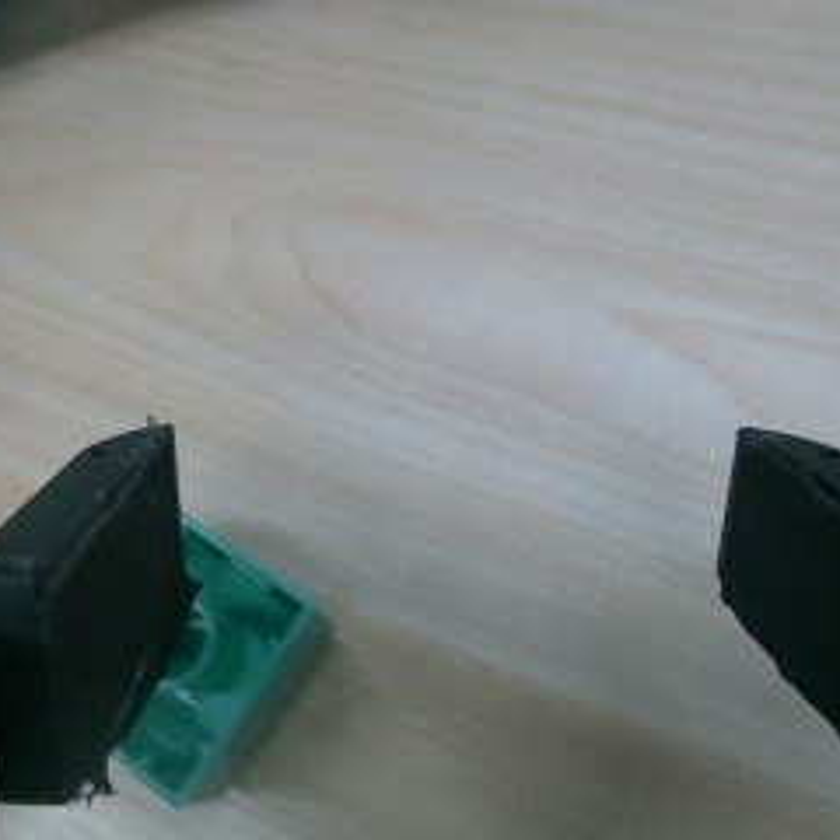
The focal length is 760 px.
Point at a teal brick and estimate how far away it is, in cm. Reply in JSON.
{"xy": [229, 673], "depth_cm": 11.8}
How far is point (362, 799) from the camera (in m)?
0.117
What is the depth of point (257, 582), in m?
0.118
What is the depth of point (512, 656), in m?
0.123
